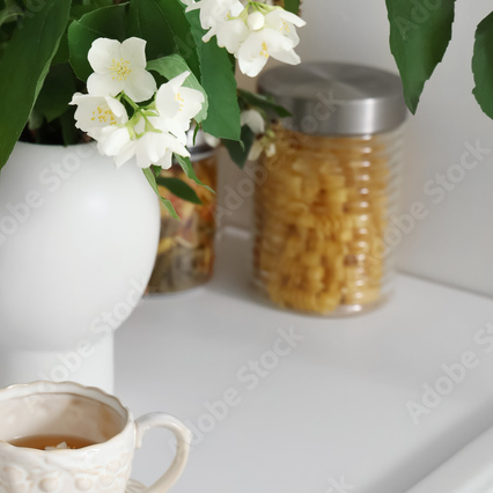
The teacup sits 35.1 in from the camera.
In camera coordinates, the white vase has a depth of 40.3 in.
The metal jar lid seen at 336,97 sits 47.8 in from the camera.
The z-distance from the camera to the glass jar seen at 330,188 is 49.0 in.
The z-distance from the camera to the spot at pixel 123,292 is 41.4 in.
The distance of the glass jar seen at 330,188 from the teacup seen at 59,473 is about 16.5 in.
